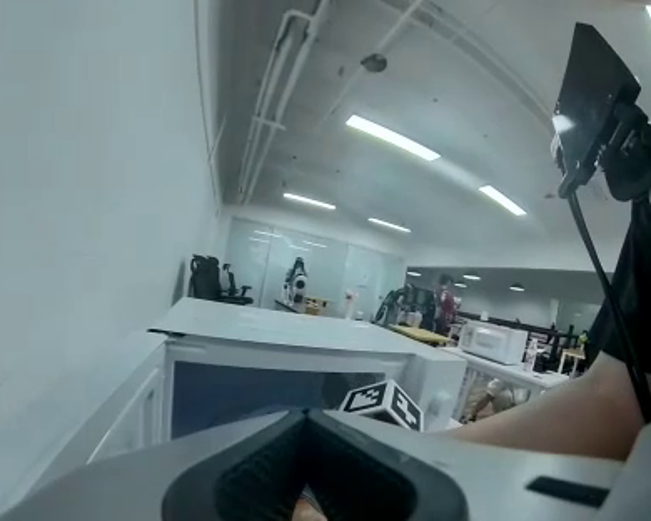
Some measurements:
Q: How do the microwave @ [297, 351] and pixel [287, 167] compare, which is closer to the camera?
A: The microwave @ [297, 351]
Q: Pixel [478, 254] to the microwave @ [297, 351], how far?
A: About 19.6 feet
Q: farther from camera: pixel [211, 109] than pixel [478, 254]? Write 1 for yes and 0 for no.
A: 0
Q: how far apart pixel [459, 154] and pixel [211, 109]
A: About 12.2 feet
Q: How far does the camera sit from pixel [344, 206]?
A: About 18.5 feet
Q: Depth reading at pixel [454, 182]?
A: About 15.5 feet
Q: How far does the camera sit from pixel [459, 154]?
A: About 12.6 feet
